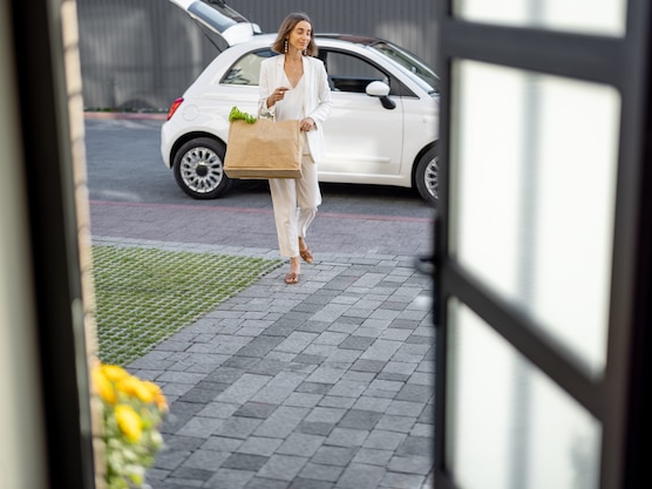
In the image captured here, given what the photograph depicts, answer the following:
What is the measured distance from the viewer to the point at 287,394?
19.7 feet

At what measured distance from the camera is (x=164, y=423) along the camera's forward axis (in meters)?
5.62

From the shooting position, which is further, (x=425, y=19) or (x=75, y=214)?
(x=425, y=19)

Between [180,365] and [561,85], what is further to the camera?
[180,365]

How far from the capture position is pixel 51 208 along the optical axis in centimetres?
301

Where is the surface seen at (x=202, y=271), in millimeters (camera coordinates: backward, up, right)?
(-8772, -221, -1014)

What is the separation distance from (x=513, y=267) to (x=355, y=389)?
3.15 m

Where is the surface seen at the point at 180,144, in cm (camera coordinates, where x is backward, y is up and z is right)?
(-1174, 109, -160)

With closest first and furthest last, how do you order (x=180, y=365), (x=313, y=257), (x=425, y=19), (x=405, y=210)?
(x=180, y=365)
(x=313, y=257)
(x=405, y=210)
(x=425, y=19)

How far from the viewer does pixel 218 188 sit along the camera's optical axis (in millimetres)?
11624

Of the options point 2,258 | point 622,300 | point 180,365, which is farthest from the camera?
point 180,365

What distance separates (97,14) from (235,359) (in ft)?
49.5

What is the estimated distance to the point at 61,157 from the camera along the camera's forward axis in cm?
296

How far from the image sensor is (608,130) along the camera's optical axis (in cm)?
245

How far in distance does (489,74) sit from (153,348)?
14.1ft

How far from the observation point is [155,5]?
19.9 metres

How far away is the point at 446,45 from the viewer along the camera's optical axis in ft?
10.7

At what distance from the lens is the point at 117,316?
7.60 m

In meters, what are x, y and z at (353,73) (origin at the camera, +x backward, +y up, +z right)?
(-16.42, 2.63, 0.42)

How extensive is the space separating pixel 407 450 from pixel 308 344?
171 centimetres

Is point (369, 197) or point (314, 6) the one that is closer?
point (369, 197)

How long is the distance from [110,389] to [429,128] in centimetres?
745

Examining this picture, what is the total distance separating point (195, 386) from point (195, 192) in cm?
570
